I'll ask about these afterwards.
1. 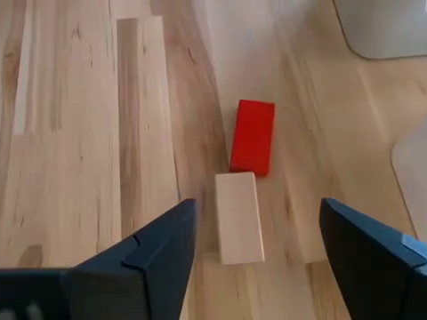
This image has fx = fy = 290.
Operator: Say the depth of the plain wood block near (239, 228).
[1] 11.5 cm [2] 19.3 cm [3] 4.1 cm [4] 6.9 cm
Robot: 2
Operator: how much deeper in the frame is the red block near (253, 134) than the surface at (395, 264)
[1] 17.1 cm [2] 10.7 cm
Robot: 1
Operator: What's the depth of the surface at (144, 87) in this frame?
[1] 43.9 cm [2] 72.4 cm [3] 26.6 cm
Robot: 3
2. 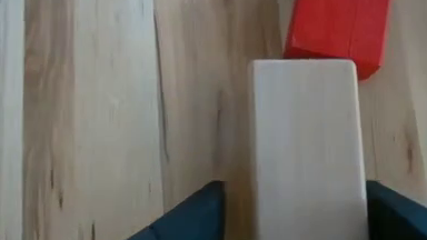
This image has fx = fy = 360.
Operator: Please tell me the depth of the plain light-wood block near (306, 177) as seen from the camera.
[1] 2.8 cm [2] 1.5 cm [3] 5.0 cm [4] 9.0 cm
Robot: 4
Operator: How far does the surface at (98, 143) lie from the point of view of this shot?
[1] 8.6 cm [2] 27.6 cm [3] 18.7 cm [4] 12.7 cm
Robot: 4
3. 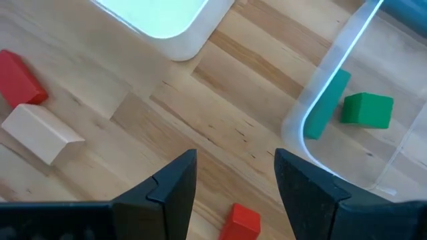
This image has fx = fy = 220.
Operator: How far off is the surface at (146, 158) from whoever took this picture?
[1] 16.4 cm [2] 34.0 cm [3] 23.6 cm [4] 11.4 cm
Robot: 3
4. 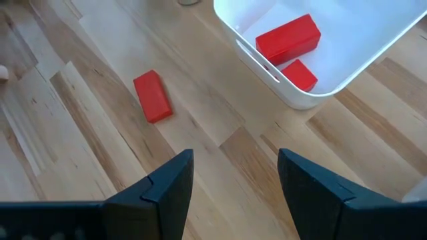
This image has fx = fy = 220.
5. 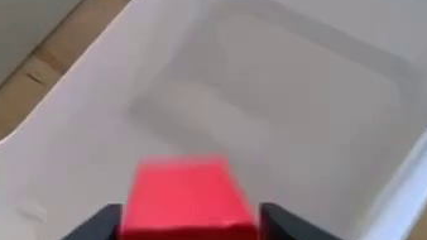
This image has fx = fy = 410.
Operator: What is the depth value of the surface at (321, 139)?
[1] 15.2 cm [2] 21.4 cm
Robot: 2
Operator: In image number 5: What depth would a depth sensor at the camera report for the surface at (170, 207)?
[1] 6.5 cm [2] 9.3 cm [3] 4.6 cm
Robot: 2
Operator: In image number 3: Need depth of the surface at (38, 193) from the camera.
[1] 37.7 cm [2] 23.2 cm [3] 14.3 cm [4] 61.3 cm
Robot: 2
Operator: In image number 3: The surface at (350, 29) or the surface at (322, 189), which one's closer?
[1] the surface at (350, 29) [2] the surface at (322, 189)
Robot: 2
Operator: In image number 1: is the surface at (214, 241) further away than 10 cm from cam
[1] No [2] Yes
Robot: 2
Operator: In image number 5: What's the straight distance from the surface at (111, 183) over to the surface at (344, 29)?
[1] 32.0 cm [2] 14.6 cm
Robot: 2
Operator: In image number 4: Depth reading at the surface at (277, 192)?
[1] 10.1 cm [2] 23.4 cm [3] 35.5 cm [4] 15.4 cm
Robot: 2
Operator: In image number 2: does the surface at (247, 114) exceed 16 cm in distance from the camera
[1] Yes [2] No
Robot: 2
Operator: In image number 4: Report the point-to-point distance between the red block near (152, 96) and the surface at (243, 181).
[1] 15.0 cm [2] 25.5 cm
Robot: 1
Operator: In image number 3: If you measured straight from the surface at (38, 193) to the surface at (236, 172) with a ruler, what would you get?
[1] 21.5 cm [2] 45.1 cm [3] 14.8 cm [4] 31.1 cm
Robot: 1
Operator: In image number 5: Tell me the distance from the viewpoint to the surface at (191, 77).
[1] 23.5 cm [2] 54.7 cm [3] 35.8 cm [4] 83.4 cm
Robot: 1
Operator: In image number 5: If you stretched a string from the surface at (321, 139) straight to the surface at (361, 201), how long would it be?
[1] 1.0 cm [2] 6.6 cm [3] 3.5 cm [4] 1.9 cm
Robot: 3
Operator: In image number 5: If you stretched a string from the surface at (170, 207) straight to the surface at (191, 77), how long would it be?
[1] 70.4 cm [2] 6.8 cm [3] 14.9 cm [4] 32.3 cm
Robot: 3
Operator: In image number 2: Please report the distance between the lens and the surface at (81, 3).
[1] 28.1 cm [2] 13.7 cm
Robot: 2
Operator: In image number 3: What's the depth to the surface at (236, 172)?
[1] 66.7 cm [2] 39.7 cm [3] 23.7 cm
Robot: 3
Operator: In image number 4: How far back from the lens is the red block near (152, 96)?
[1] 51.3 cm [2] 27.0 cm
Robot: 2
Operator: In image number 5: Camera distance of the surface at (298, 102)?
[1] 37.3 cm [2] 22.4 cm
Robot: 2
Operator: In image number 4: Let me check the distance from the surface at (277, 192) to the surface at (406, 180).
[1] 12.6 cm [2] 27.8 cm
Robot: 1
